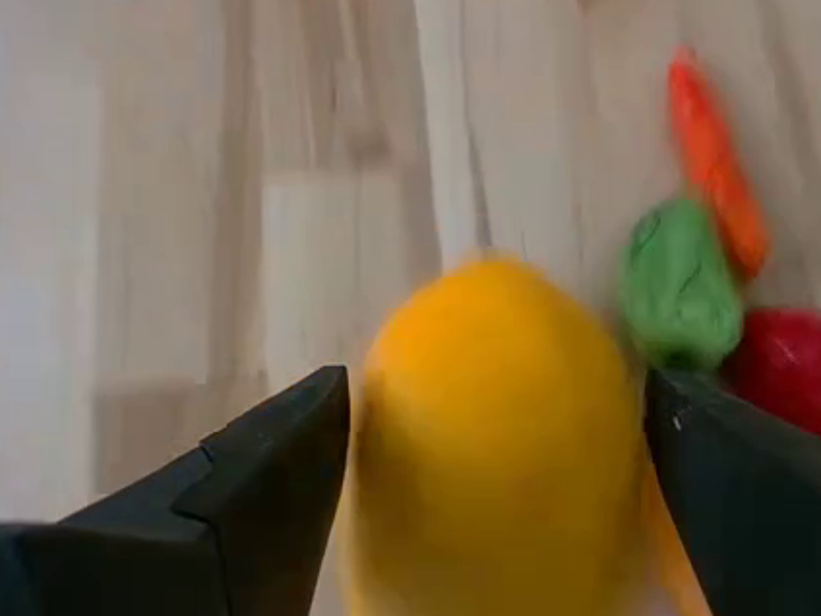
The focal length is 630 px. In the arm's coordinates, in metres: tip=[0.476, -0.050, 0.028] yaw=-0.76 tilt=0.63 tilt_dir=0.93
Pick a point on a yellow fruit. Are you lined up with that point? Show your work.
Yellow fruit: pixel (502, 465)
Going straight down, the gripper lands at: (505, 399)
Offset right in the image ≈ -0.001 m
Offset up in the image ≈ -0.011 m
Image right, in the arm's axes = (cos(yaw), sin(yaw)) = (cos(-0.76), sin(-0.76)) = (0.725, -0.689)
Image up, in the arm's axes = (-sin(yaw), cos(yaw)) = (0.689, 0.725)
Move = offset right · image right + offset up · image up = -0.001 · (0.725, -0.689) + (-0.011) · (0.689, 0.725) = (-0.008, -0.007) m
New position = tip + move = (0.476, -0.050) + (-0.008, -0.007) = (0.468, -0.057) m
Distance to move = √((-0.008)² + (-0.007)²) = 0.011 m
Lined up (within 0.02 m)? 0.011 < 0.02, so yes
